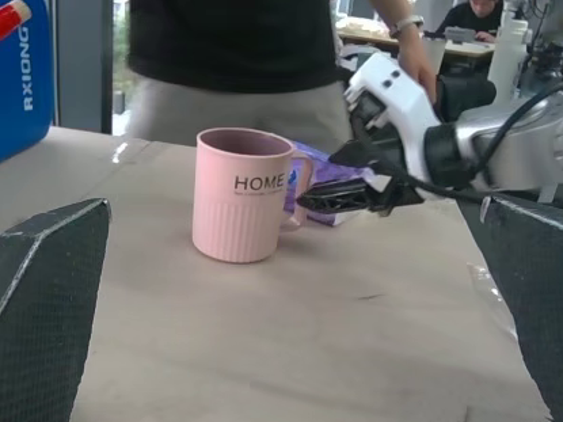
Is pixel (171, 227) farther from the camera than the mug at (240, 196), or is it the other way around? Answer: pixel (171, 227)
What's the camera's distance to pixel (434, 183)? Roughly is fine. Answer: around 39 cm
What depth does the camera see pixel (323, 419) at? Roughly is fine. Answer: around 29 cm
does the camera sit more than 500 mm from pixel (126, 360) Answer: nope
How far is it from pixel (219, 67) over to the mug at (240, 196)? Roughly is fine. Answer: around 50 cm
